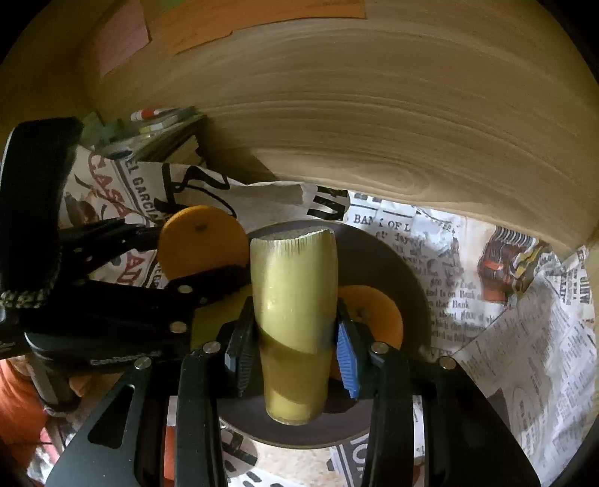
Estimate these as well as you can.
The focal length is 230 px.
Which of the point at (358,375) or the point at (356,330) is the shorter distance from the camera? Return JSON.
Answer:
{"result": "point at (358,375)"}
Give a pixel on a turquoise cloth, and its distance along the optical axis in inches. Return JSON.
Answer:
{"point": null, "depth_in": null}
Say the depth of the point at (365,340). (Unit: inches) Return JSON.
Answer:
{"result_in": 3.3}
